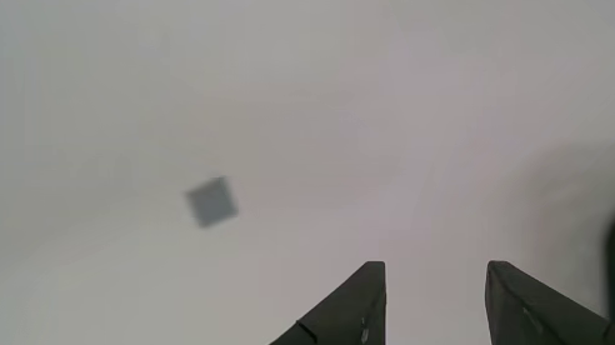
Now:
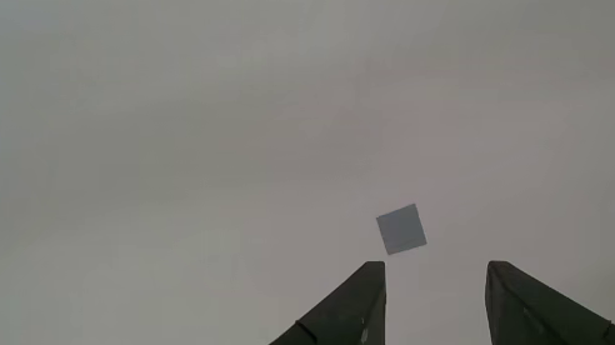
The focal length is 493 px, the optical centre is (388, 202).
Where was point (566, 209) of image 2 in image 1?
[370, 158]
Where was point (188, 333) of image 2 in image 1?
[9, 327]
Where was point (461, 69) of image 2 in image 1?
[257, 30]
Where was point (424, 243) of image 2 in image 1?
[233, 209]
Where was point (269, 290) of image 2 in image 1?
[86, 275]
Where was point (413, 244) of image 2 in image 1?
[222, 211]
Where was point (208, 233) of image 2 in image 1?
[20, 225]
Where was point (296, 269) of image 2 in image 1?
[111, 250]
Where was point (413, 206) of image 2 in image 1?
[219, 174]
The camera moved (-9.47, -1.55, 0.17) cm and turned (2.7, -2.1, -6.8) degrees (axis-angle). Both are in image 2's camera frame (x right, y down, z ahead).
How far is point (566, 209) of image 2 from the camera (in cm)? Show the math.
Match in image 1: (370, 158)
Lens distortion: small
Without the rotation = (370, 158) rotated by (-2.7, 2.1, 6.8) degrees = (392, 181)
Shift in x = 392 - 566 = -174 px
Pixels from centre = 392 - 388 = 4 px
Depth = (focal length * move right - pixels from centre * move ahead) / shift = (493 * (-9.47) - 4 * 0.17) / (-174) = (-4668.71 - 0.68) / (-174) = -4669.39 / (-174) = 26.8 cm
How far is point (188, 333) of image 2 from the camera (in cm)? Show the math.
Match in image 1: (9, 327)
Lens distortion: small
Without the rotation = (9, 327) rotated by (-2.7, 2.1, 6.8) degrees = (20, 304)
Shift in x = 20 - 188 = -168 px
Pixels from centre = 20 - 388 = -368 px
Depth = (focal length * move right - pixels from centre * move ahead) / shift = (493 * (-9.47) - (-368) * 0.17) / (-168) = (-4668.71 - (-62.56)) / (-168) = -4606.15 / (-168) = 27.4 cm
